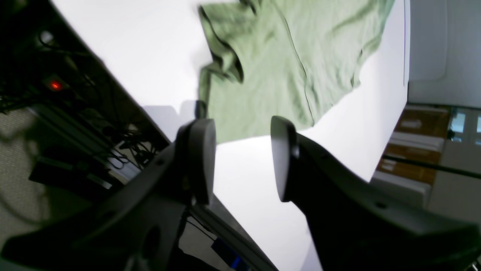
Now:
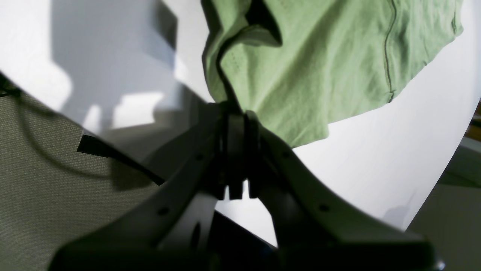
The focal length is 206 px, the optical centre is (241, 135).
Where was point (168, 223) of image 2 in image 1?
on the gripper
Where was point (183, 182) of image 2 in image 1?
on the gripper
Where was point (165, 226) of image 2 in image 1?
on the gripper
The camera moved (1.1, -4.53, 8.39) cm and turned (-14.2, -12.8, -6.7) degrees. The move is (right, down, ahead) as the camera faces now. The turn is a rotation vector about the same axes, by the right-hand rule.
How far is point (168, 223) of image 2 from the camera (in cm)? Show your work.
In image 1: it moves with the camera, so can't triangulate
Depth by eye ≈ 5.3 cm
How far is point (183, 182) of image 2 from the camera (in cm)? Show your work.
In image 1: it moves with the camera, so can't triangulate
Depth by eye ≈ 6.9 cm
